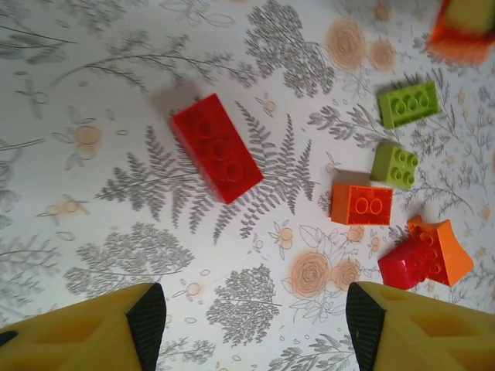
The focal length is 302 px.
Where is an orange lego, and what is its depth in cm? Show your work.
Pixel: (361, 204)
Endpoints: (331, 202), (390, 208)
Span in pixels = sqrt((390 - 331)**2 + (208 - 202)**2) = 59 px
Actual span ~ 5.2 cm
Distance from the camera = focal length * actual span / span in pixels = 302 * 5.2 / 59 = 26.6 cm
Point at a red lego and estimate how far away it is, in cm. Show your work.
Pixel: (217, 148)
Endpoints: (191, 106), (242, 194)
Span in pixels = sqrt((242 - 191)**2 + (194 - 106)**2) = 102 px
Actual span ~ 6.3 cm
Distance from the camera = focal length * actual span / span in pixels = 302 * 6.3 / 102 = 18.7 cm
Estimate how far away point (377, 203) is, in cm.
25.1
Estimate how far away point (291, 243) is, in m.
0.242
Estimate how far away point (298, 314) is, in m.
0.249
